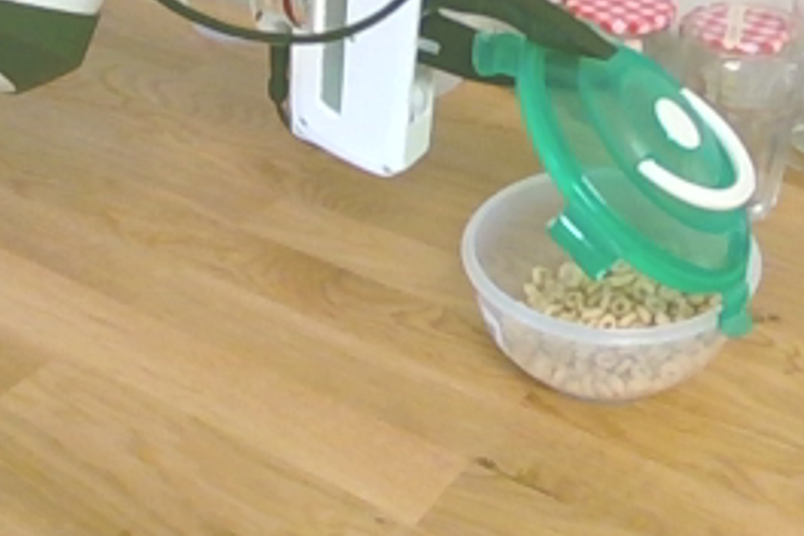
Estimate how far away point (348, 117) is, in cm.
64.6
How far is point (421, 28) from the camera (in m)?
0.608
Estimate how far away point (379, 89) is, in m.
0.628
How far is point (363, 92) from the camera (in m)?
0.633
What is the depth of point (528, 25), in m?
0.580
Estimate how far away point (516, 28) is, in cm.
58.3
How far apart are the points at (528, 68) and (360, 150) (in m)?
0.116
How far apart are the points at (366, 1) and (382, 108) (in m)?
0.060
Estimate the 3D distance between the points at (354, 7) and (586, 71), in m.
0.125
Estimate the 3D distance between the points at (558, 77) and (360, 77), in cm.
11.2
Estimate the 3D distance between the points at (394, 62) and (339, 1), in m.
0.043
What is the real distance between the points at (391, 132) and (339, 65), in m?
0.045
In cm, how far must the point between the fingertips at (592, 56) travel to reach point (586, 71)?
0.9
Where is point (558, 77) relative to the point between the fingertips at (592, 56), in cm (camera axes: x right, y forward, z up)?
-1.6, 0.1, -1.0
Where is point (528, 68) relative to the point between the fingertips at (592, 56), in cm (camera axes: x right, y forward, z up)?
-3.1, 0.6, -0.6
